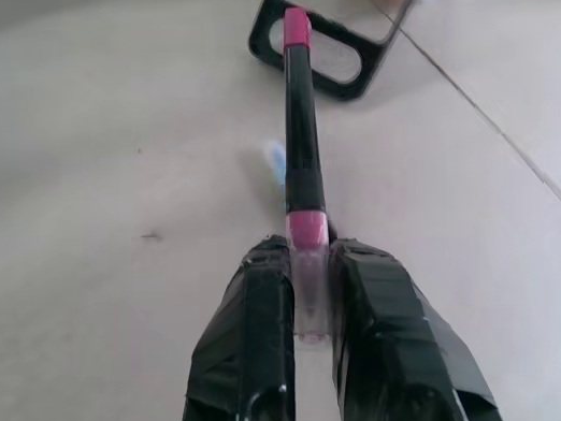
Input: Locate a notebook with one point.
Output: No notebook in view, so I can't say.
Input: What's the range from the camera to the pink pen at [300, 135] in cm? Round it.
Output: roughly 11 cm
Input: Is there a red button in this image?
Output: no
